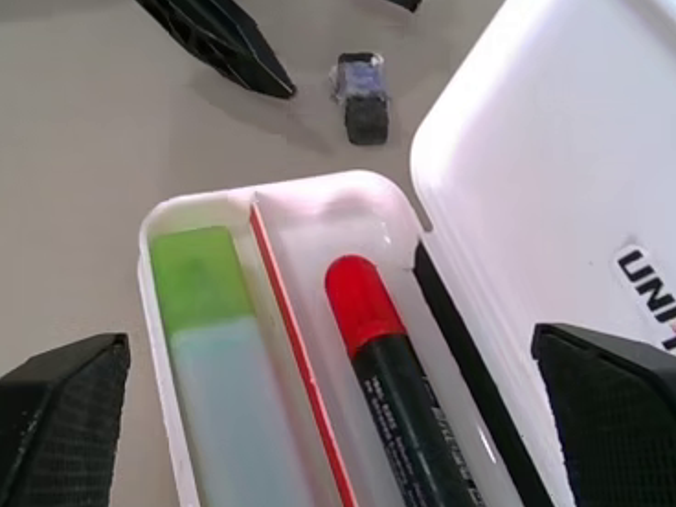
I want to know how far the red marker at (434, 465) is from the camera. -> Roughly 17.9 cm from the viewpoint.
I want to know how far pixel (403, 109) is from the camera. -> Roughly 29.5 cm from the viewpoint.
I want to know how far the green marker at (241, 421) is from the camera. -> Roughly 18.3 cm from the viewpoint.
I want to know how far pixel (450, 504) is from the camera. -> Roughly 17.2 cm from the viewpoint.
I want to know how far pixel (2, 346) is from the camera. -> Roughly 20.7 cm from the viewpoint.
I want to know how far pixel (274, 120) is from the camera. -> Roughly 28.3 cm from the viewpoint.
